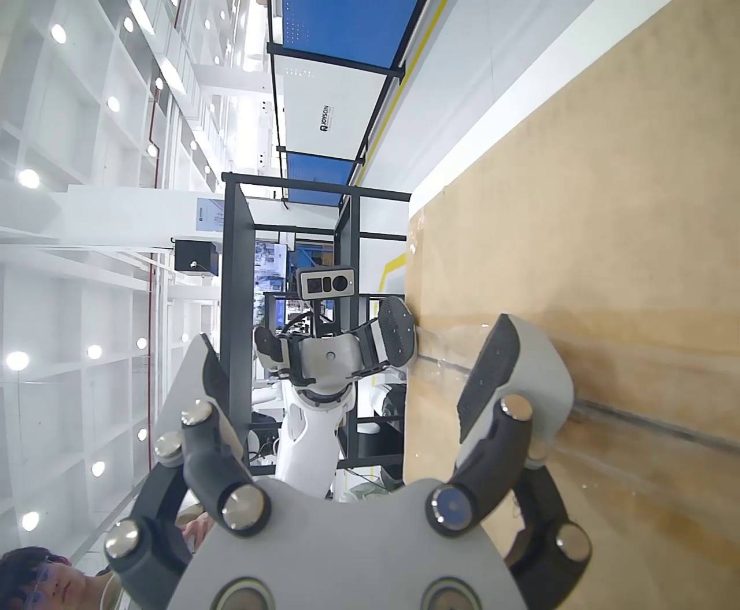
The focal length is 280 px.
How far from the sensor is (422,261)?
218 millimetres

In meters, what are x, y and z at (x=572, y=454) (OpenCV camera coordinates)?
(0.075, 0.052, 0.095)

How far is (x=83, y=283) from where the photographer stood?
3.419 metres

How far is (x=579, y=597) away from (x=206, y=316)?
228.63 inches

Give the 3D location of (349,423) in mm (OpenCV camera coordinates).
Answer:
(-32, 320, 763)

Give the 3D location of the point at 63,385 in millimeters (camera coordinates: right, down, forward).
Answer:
(-3627, 957, 3241)

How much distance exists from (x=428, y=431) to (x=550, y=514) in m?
0.143

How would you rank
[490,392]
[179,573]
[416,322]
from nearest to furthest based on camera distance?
[179,573] < [490,392] < [416,322]

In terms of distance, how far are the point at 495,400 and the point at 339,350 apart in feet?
0.660

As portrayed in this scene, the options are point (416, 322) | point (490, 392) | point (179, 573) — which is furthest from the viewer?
point (416, 322)

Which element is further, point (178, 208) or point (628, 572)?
point (178, 208)

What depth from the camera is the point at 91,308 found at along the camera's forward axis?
354.8 centimetres

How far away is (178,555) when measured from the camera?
61mm

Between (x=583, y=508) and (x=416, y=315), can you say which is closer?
(x=583, y=508)

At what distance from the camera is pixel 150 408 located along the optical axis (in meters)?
4.347

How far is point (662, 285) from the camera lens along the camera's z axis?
6.8 centimetres

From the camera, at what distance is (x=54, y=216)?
9.545 ft

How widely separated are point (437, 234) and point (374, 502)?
0.560 feet

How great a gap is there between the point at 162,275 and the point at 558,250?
5.332 meters

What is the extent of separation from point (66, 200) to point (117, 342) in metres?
2.031

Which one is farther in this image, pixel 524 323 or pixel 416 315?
pixel 416 315

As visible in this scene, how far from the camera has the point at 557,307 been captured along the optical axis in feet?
0.337

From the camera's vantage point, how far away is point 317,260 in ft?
11.029
